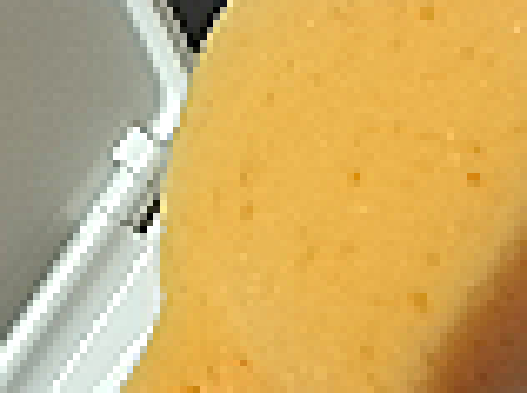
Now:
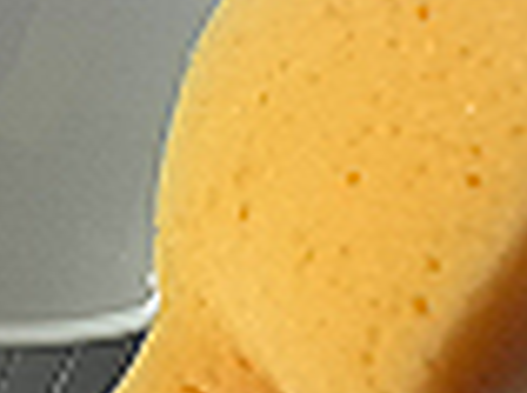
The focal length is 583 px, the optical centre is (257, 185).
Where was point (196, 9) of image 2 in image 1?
[79, 45]
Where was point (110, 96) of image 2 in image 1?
out of view
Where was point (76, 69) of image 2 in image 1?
out of view
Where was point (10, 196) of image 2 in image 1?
out of view
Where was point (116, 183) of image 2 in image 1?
out of view
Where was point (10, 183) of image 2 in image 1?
out of view
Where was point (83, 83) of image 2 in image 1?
out of view
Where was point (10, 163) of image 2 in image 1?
out of view
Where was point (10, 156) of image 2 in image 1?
out of view
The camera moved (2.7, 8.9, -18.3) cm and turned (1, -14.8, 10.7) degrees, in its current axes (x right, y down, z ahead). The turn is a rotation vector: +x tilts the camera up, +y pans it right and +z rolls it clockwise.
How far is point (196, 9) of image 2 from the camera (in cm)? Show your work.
In image 1: (79, 45)
Lens distortion: small
Without the rotation = (79, 45) rotated by (-1, 14.8, -10.7) degrees = (214, 82)
Disparity in y = 82 - 9 = 73 px
Pixels from centre = 82 - 185 = -103 px
Depth = (focal length * move down - pixels from centre * move ahead) / disparity = (583 * 8.9 - (-103) * (-18.3)) / 73 = (5188.7 - 1884.9) / 73 = 3303.8 / 73 = 45.3 cm
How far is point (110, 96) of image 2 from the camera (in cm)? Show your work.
In image 1: out of view, so can't triangulate
Depth by eye: about 45.7 cm
